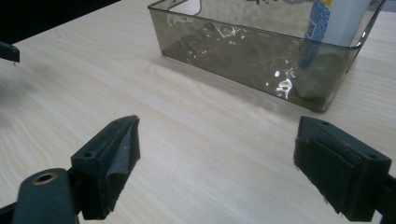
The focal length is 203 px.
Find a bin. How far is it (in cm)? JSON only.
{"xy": [243, 51], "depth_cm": 22.5}
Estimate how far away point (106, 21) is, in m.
0.487
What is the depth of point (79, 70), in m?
0.336
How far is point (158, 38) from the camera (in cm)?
31.3
